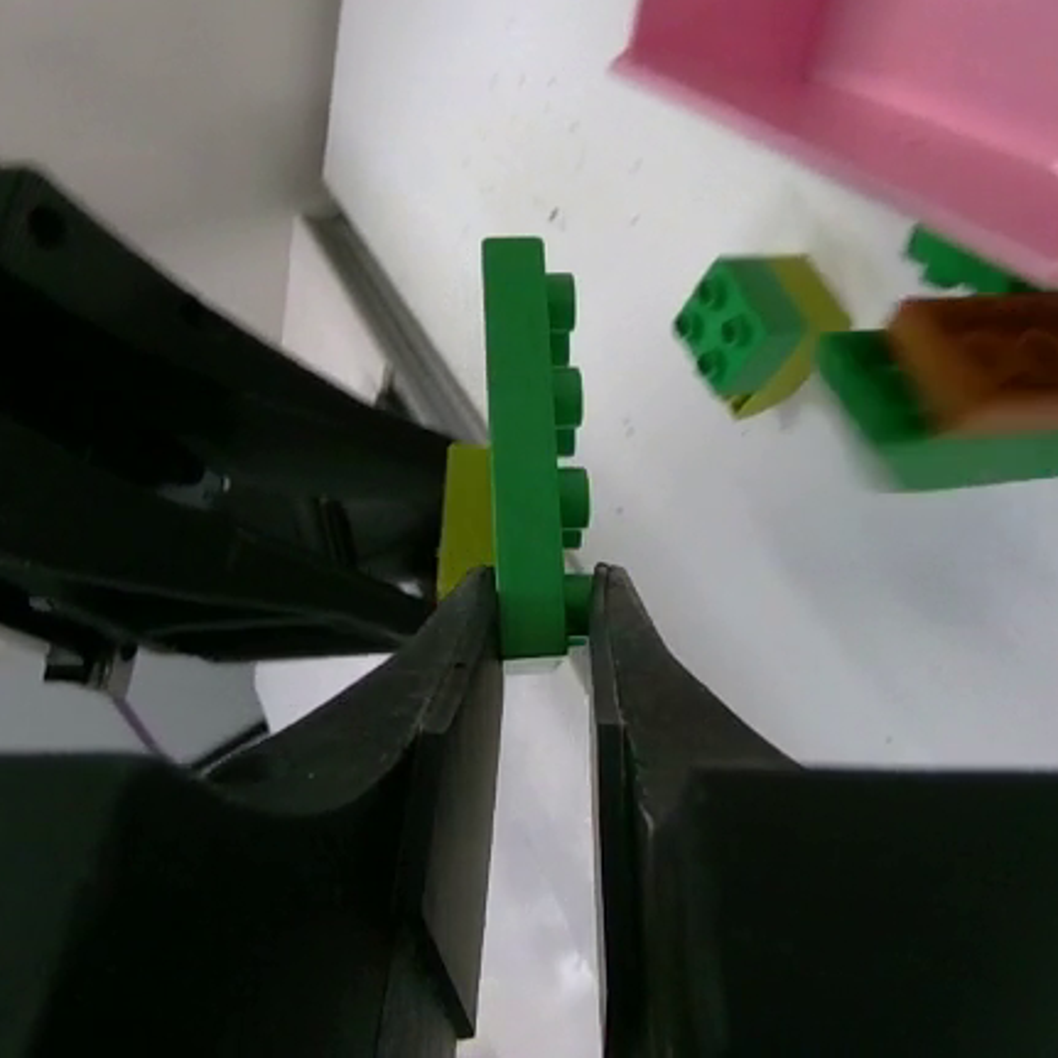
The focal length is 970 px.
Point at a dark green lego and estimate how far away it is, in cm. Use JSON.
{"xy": [742, 322], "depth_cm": 29.0}
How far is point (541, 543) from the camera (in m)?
0.133
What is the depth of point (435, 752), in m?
0.079
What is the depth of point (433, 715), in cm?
8.7
